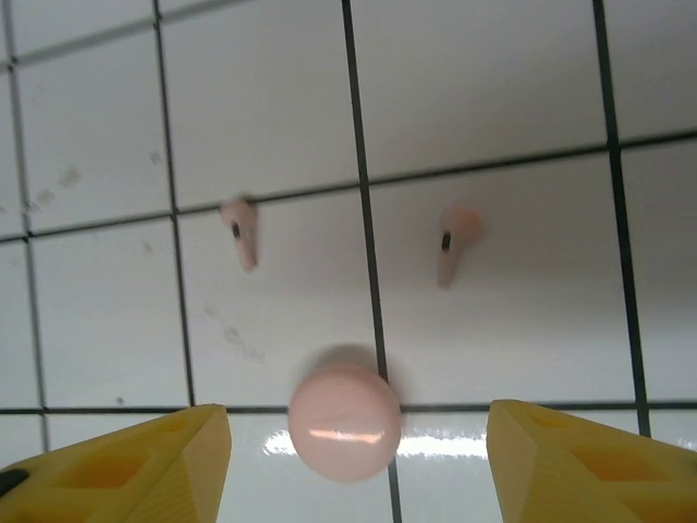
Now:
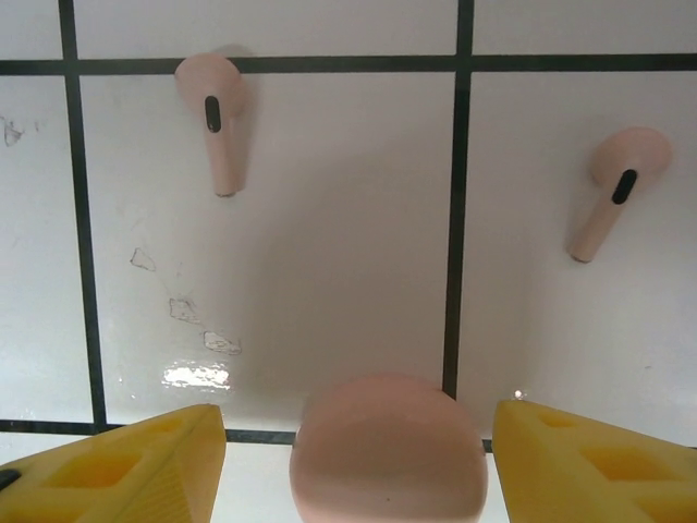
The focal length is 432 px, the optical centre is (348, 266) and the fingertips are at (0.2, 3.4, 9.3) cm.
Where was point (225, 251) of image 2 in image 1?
[251, 301]
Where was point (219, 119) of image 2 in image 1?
[238, 233]
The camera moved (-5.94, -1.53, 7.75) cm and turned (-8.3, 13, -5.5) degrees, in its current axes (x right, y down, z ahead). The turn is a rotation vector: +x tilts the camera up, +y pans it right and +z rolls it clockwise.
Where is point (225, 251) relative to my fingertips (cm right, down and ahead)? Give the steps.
Same point in image 1: (251, 301)
Lens distortion: small
Corrected for the turn = (251, 301) rotated by (8.3, -13, 5.5) degrees = (140, 223)
Parallax in x = 140 - 225 = -85 px
Pixels from centre = 140 - 348 = -208 px
Depth = (focal length * move right - pixels from centre * move ahead) / parallax = (432 * (-5.94) - (-208) * 7.75) / (-85) = (-2566.08 - (-1612)) / (-85) = -954.08 / (-85) = 11.2 cm
Right of the camera = (x - centre x) * depth / focal length = (225 - 348) * 11.2 / 432 = -3.2 cm
Down from the camera = (y - centre y) * depth / focal length = (251 - 266) * 11.2 / 432 = -0.4 cm
Offset = (right, down, depth) - fingertips = (-3.2, -0.4, 11.2) - (0.2, 3.4, 9.3) = (-3.4, -3.8, 1.9) cm
Between the fingers? no
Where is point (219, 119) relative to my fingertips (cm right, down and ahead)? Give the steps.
Same point in image 1: (238, 233)
Lens distortion: small
Corrected for the turn = (238, 233) rotated by (8.3, -13, 5.5) degrees = (128, 146)
Parallax in x = 128 - 219 = -91 px
Pixels from centre = 128 - 348 = -220 px
Depth = (focal length * move right - pixels from centre * move ahead) / parallax = (432 * (-5.94) - (-220) * 7.75) / (-91) = (-2566.08 - (-1705)) / (-91) = -861.08 / (-91) = 9.5 cm
Right of the camera = (x - centre x) * depth / focal length = (219 - 348) * 9.5 / 432 = -2.8 cm
Down from the camera = (y - centre y) * depth / focal length = (119 - 266) * 9.5 / 432 = -3.2 cm
Offset = (right, down, depth) - fingertips = (-2.8, -3.2, 9.5) - (0.2, 3.4, 9.3) = (-3.0, -6.6, 0.2) cm
Between the fingers? no
